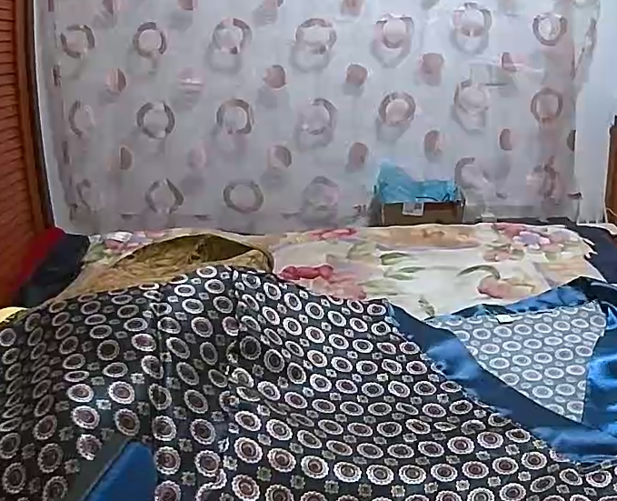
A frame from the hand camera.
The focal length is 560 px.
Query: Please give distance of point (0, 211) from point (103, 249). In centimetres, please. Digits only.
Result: 33
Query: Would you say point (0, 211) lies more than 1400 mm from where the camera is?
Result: no
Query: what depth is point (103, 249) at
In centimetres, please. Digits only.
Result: 140
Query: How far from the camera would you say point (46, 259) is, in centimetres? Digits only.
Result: 123
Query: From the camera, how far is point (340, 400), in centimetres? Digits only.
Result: 36
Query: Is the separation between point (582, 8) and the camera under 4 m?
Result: yes
